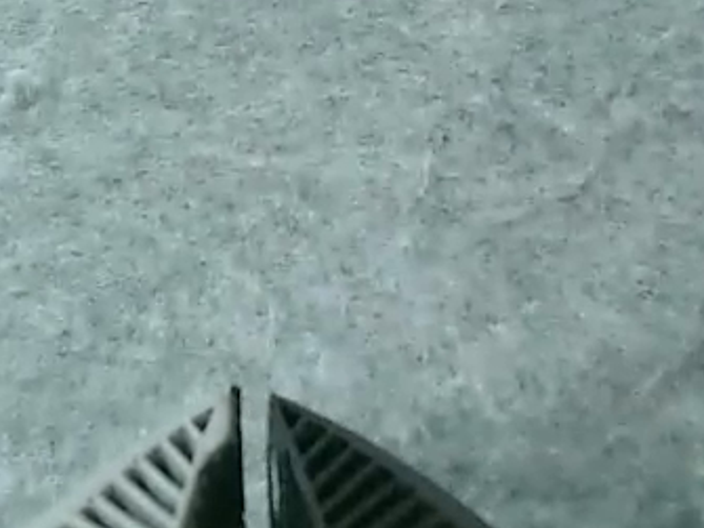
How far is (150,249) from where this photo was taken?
23.4 cm

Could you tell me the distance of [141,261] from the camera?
0.233m

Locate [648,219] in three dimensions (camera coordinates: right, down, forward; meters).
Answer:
(0.071, -0.011, 0.228)

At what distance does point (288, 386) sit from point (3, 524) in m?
0.067

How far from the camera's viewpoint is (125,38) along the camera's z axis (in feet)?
0.895

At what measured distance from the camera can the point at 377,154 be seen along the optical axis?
244 mm

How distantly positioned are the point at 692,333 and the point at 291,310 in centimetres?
9.1

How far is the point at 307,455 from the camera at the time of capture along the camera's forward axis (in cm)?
11.8

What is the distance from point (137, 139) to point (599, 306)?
5.00 inches

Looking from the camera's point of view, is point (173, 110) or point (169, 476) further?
point (173, 110)

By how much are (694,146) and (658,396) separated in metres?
0.069

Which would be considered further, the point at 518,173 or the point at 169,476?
the point at 518,173

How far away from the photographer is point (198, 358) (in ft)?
0.715

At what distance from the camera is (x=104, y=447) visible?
0.685 ft

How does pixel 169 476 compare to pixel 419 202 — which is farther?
pixel 419 202

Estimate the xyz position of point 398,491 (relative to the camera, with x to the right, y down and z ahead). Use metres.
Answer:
(0.005, 0.026, 0.107)

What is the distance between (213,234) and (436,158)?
60 mm

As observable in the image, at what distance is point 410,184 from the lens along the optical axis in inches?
9.39

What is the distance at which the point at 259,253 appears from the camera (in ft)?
0.759

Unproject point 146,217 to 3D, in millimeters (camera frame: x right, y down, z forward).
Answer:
(-52, -12, 239)
